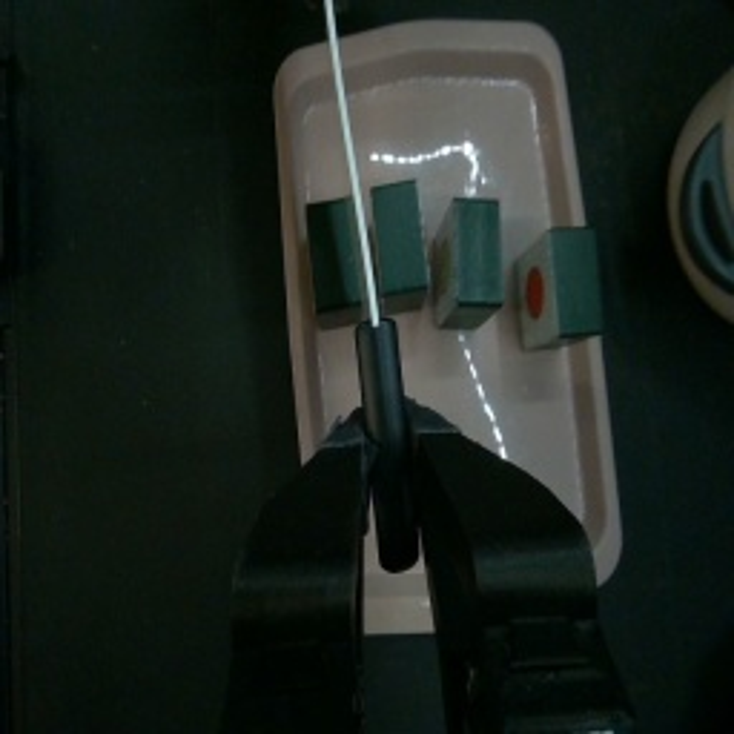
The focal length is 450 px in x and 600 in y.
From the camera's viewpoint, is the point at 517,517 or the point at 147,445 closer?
the point at 517,517

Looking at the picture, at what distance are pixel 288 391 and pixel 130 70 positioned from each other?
0.17m

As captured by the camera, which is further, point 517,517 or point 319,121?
point 319,121

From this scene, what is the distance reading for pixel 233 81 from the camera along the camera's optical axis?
0.27 meters

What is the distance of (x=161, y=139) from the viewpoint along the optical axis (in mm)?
260

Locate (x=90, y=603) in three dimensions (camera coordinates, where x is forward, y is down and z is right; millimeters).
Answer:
(230, 91, -142)

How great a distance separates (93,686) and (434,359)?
8.51 inches

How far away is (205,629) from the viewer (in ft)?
0.75

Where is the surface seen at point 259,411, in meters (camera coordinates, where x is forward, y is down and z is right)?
(0.243, 0.018, -0.058)

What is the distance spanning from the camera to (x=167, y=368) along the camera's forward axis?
0.24 meters

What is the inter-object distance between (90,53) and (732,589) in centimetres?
42.7

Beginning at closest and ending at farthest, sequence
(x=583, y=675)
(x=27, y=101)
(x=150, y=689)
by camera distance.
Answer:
1. (x=583, y=675)
2. (x=150, y=689)
3. (x=27, y=101)

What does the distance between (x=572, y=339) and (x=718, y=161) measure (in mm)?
92

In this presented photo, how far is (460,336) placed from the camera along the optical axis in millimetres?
249

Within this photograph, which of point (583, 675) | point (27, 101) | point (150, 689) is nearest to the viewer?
point (583, 675)

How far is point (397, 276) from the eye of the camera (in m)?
0.21

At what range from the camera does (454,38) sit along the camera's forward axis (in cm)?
25.7

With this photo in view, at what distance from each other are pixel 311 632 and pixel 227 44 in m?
0.28

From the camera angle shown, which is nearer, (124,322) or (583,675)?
(583,675)

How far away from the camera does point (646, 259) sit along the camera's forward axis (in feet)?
0.85

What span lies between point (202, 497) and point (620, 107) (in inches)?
11.66

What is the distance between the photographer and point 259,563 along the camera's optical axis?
0.07m

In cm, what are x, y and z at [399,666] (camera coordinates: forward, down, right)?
(23.0, 11.5, 1.7)
